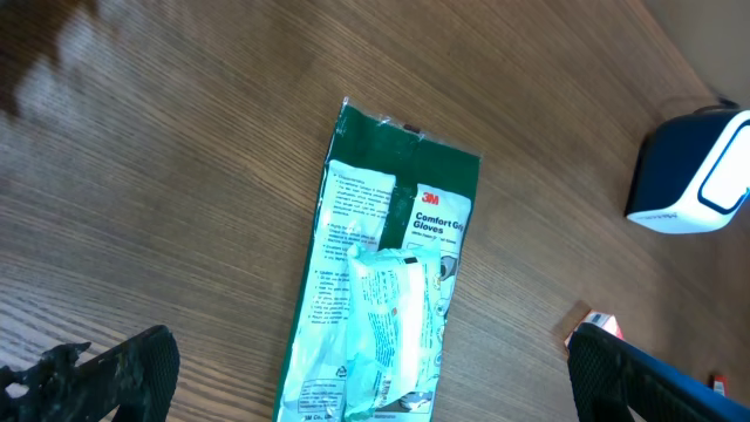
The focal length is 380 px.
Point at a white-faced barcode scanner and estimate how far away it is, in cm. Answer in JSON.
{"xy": [691, 177], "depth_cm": 35.5}
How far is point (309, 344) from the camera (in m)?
0.266
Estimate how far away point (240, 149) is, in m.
0.256
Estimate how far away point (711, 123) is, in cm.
35.3
